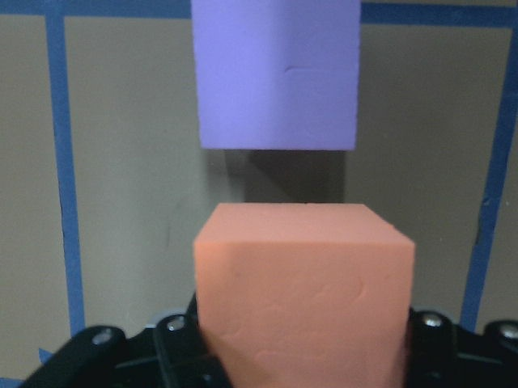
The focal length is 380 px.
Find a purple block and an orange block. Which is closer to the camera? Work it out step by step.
Purple block: at (278, 61), depth: about 13.9 cm
Orange block: at (304, 284), depth: about 10.3 cm
Comparison: 10.3 < 13.9
Closer to the camera: orange block
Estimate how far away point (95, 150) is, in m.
0.213
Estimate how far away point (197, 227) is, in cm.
22.0
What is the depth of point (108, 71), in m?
0.203
